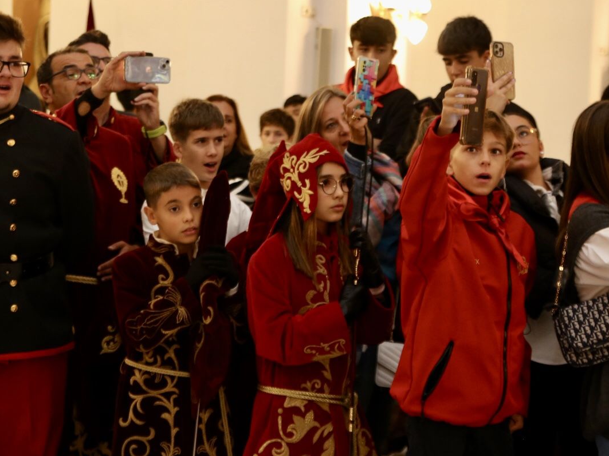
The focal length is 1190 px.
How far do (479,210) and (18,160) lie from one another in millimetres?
1526

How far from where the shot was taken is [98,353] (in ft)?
14.5

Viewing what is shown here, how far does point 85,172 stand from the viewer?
13.5 ft

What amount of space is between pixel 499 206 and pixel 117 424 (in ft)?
4.70

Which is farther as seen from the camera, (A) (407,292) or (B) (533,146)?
(B) (533,146)

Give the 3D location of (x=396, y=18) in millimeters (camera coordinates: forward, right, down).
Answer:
(10354, 791, -1813)

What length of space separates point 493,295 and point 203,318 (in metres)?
0.90

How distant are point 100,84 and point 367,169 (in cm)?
102

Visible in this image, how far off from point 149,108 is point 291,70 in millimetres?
5045

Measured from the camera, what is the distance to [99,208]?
4.50 meters

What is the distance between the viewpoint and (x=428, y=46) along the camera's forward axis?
1525 centimetres

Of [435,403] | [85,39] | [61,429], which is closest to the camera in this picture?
[435,403]

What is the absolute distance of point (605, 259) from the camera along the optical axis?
11.0 ft

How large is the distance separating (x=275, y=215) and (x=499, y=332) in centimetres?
80

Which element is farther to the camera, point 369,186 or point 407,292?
point 369,186

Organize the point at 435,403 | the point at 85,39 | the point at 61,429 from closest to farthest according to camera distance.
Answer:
the point at 435,403 → the point at 61,429 → the point at 85,39

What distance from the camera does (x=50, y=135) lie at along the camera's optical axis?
158 inches

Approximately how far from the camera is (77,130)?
14.6 ft

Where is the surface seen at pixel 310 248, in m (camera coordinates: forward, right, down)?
(3.63, 0.02, 0.06)

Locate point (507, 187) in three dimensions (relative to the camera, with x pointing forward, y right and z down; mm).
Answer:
(4155, 705, -141)

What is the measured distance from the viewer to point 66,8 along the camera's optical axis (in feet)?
40.9

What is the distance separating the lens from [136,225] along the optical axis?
4607 mm

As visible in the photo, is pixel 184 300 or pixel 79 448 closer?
pixel 184 300
